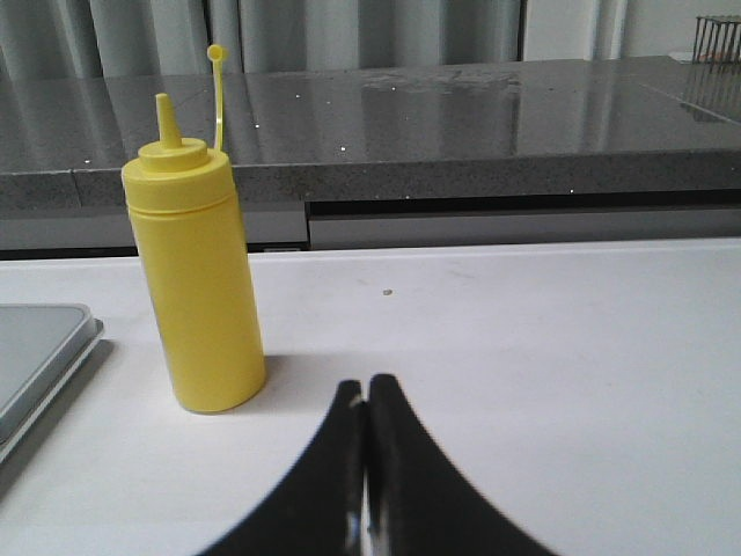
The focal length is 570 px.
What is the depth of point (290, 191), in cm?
54.9
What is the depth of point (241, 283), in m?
0.347
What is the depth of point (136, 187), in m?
0.299
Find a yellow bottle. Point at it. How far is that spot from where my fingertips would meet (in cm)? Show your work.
Where the fingertips would meet: pixel (378, 419), depth: about 11.7 cm
Yellow bottle: pixel (178, 184), depth: about 29.9 cm
Ahead = object depth - fingertip depth = 29.9 - 11.7 = 18.2 cm
Right of the fingertips: about -10.4 cm
Down from the fingertips: about -7.4 cm
Total distance = sqrt(ahead^2 + right^2 + down^2) = sqrt(18.2^2 + (-10.4)^2 + (-7.4)^2) = 22.2 cm
